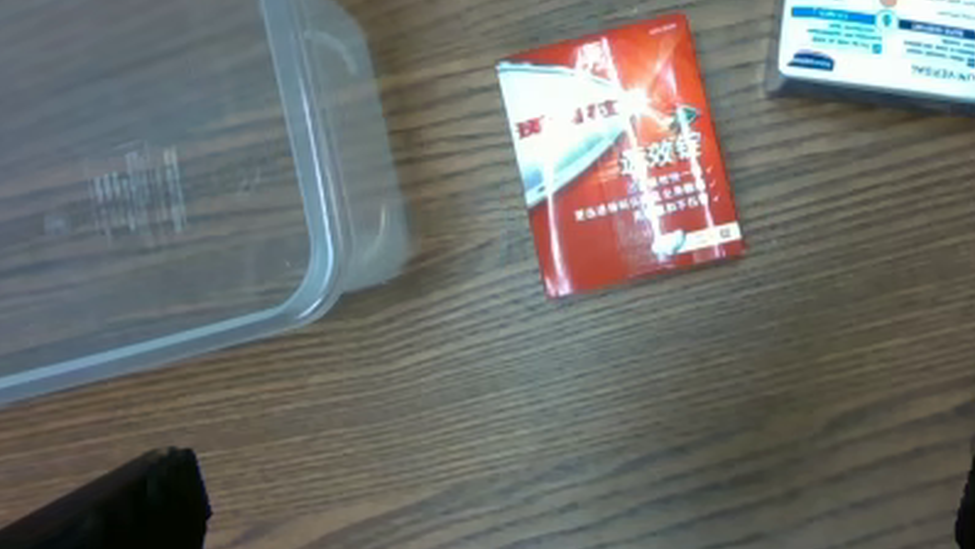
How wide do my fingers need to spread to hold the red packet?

About 6.7cm, judging by the image.

